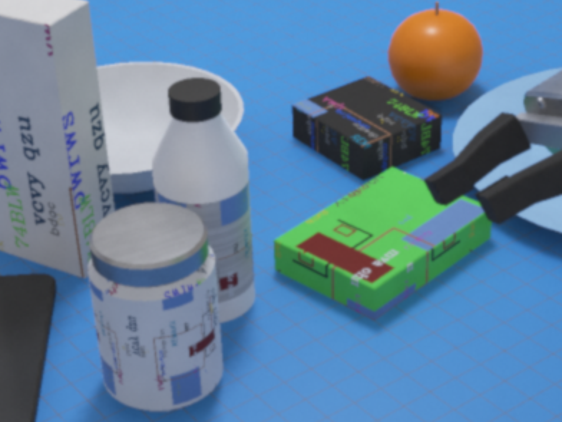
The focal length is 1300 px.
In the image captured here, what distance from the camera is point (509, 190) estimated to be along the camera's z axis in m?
0.52

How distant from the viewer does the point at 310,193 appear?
907mm

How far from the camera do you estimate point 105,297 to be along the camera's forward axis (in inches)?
26.62

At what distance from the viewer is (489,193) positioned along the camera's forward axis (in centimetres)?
52.3

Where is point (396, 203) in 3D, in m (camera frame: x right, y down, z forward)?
(0.074, -0.005, 0.846)

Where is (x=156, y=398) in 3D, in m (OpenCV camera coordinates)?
(-0.068, 0.102, 0.702)

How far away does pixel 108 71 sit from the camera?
3.265ft

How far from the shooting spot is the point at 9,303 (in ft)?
2.60

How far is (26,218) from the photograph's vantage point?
827 millimetres

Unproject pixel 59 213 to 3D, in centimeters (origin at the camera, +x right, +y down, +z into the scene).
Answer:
(-13.9, 0.1, 80.7)

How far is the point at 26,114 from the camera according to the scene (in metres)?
0.78

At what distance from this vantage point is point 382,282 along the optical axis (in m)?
0.77

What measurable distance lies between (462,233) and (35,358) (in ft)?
0.91
